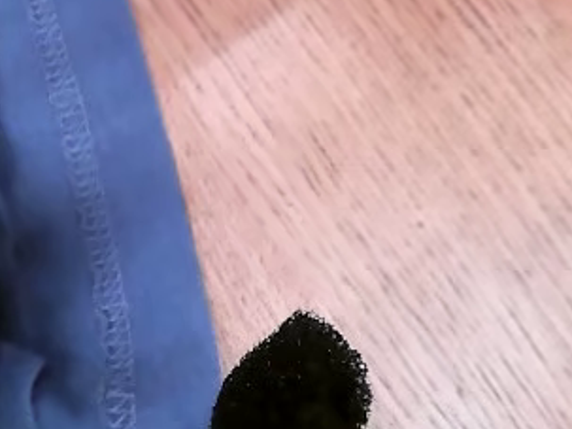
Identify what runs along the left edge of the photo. It is a piece of blue fabric with a line of stitching near its edge.
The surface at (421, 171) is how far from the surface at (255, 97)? 41 millimeters.
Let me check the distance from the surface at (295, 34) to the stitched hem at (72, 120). 55 millimeters.
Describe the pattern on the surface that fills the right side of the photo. Streaky, diagonal wood grain
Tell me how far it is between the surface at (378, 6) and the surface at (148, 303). 86 millimeters.
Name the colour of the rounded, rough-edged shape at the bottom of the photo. Black
